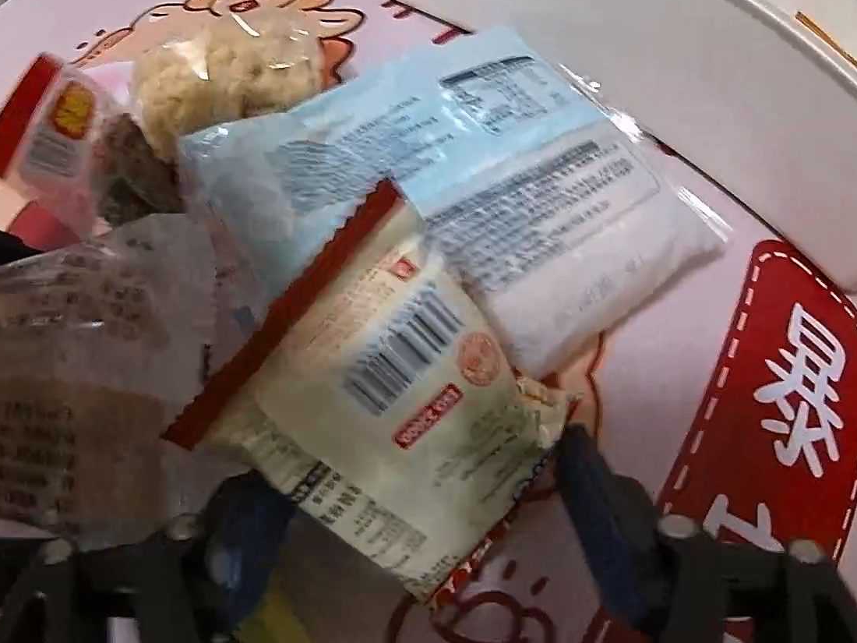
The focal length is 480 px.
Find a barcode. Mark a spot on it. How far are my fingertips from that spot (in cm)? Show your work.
Where the fingertips would meet: at (433, 437), depth ≈ 12.9 cm
Barcode: at (426, 327), depth ≈ 9.1 cm
Forward = object depth − fingertip depth = 9.1 − 12.9 = -3.8 cm
Right of the fingertips ≈ -0.2 cm
Down from the fingertips ≈ -3.2 cm
Distance = √(forward² + right² + down²) = √((-3.8)² + (-0.2)² + (-3.2)²) = 5.0 cm
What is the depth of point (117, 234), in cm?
9.9
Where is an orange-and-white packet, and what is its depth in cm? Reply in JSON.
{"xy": [374, 397], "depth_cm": 8.9}
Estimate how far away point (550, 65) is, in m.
0.159
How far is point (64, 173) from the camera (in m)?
0.101
